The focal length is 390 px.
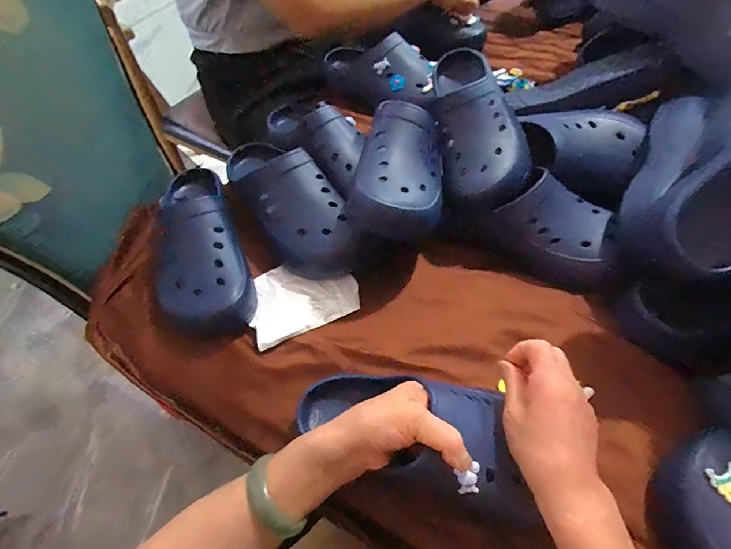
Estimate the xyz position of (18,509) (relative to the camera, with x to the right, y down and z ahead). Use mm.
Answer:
(-846, 572, 959)

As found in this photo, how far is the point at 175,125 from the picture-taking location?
118.2cm

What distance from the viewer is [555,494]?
0.280m

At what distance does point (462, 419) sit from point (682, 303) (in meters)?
0.276

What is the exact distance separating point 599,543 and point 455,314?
0.856 ft

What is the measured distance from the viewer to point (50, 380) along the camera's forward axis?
1.112 m

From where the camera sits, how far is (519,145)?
1.654ft

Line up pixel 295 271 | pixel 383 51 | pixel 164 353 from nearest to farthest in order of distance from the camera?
1. pixel 164 353
2. pixel 295 271
3. pixel 383 51

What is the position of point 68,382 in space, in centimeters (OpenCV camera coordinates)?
(-82.0, 29.9, 108.6)

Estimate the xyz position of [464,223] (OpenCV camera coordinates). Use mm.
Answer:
(125, -64, 495)

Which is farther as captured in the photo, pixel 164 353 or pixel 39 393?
pixel 39 393

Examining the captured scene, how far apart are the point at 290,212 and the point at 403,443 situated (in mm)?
318

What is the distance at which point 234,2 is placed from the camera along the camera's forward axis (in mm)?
827

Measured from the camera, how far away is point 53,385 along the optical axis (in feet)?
3.600

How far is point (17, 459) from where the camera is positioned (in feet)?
3.293

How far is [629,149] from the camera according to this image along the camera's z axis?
51.5 cm

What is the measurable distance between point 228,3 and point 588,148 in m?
0.775

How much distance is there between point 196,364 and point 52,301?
3.605 feet

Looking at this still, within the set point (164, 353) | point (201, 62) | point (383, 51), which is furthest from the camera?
point (201, 62)

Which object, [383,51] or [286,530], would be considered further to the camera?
[383,51]

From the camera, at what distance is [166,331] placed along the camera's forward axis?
1.530 feet

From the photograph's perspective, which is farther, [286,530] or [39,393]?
[39,393]

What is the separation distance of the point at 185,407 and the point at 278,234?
0.237 meters
